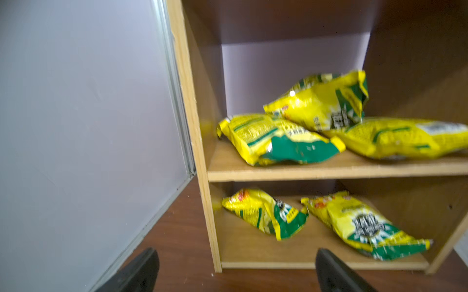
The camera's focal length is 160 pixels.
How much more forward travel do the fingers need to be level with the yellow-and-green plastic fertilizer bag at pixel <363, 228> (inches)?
4 in
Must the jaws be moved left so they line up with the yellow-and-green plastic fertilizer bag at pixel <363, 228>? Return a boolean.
False
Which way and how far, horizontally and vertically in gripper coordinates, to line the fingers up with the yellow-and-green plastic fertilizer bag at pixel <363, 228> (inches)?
8 in to the right and 4 in down
